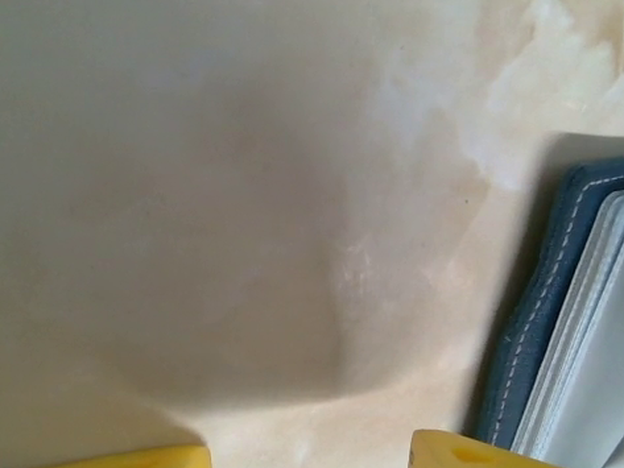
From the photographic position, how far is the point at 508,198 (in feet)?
0.33

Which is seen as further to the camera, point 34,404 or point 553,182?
point 553,182

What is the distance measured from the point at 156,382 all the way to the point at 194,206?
0.03 m

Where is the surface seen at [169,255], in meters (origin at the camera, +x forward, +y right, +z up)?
(0.069, -0.019, -0.003)

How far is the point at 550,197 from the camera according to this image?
4.15 inches

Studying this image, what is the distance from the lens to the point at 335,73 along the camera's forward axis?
0.230ft

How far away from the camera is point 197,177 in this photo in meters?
0.07

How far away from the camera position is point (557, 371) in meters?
0.12

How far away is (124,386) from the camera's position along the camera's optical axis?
74mm

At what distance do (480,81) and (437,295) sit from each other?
4.0 centimetres

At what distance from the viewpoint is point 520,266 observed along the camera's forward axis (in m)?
0.11

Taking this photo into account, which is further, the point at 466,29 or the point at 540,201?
the point at 540,201

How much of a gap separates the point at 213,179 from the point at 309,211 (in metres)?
0.02

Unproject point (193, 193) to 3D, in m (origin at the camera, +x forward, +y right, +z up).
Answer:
(0.067, -0.015, 0.005)

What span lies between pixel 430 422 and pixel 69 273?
0.09 m

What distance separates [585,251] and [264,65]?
76 mm

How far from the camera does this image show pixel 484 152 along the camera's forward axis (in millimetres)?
91

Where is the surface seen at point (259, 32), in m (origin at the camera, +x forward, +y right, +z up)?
(0.063, -0.006, 0.024)

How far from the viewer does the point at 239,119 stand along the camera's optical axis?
0.07m

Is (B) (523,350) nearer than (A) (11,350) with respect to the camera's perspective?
No
